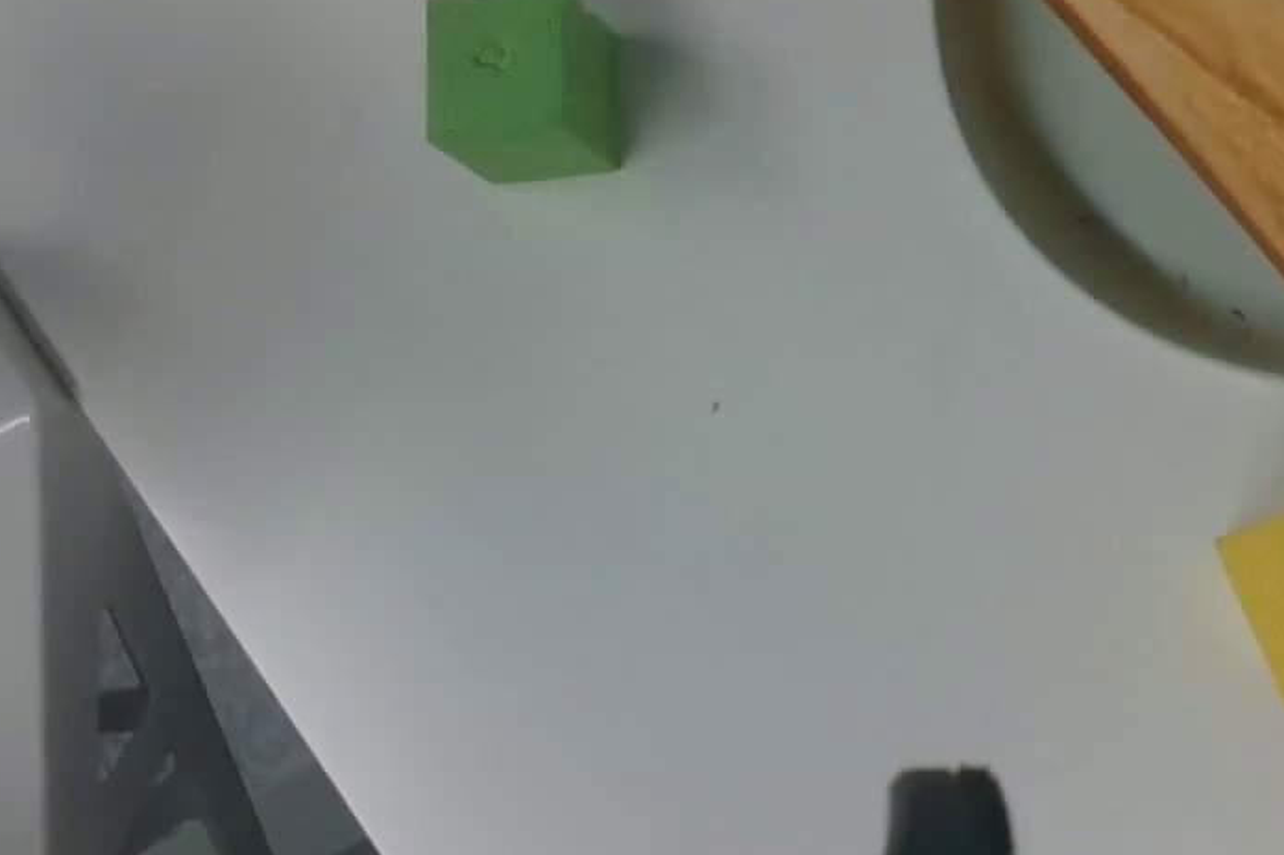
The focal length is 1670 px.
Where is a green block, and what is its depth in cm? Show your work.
Position in the image: (525, 52)
Opposite edges: (428, 87), (616, 75)
Size in pixels = √((616 − 428)² + (87 − 75)²) = 188 px
Actual size ≈ 4.4 cm
Depth = focal length × actual size ÷ size in pixels = 1670 × 4.4 ÷ 188 = 39.1 cm
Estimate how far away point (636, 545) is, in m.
0.398
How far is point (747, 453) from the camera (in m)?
0.392
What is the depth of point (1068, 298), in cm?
37.3
